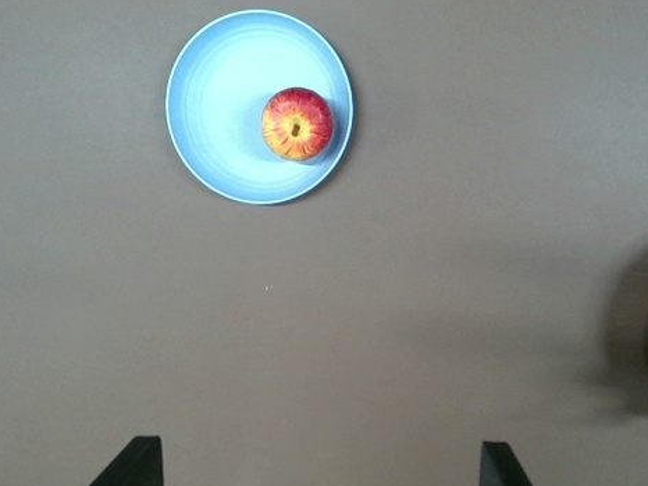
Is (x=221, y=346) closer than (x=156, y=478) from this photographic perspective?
No

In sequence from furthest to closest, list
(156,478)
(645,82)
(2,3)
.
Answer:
(2,3), (645,82), (156,478)

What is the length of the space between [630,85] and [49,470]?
0.833m

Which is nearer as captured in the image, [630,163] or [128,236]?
[630,163]

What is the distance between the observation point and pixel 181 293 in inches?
25.37

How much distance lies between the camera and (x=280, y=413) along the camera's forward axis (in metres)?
0.655

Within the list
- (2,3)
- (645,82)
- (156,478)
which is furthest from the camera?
(2,3)

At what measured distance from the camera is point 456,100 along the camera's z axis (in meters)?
0.583

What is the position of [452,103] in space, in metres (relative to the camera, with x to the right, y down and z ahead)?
(0.140, -0.151, 0.584)

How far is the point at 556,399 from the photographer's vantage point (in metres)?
0.619

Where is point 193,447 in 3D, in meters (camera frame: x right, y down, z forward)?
(-0.163, 0.258, 0.672)

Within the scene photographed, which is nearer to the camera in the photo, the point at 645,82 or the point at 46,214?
the point at 645,82

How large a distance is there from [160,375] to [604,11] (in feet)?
2.123

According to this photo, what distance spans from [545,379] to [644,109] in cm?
32.3

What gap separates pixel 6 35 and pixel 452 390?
0.646 meters

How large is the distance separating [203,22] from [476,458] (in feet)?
1.953

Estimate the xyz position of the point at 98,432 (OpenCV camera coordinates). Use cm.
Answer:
(-28.4, 23.9, 68.1)

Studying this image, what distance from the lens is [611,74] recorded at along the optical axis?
564 mm

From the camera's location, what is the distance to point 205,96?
0.601 metres

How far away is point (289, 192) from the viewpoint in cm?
59.9

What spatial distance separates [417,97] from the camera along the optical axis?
0.587 m

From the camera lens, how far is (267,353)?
2.117 ft

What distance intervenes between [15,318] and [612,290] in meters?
0.709
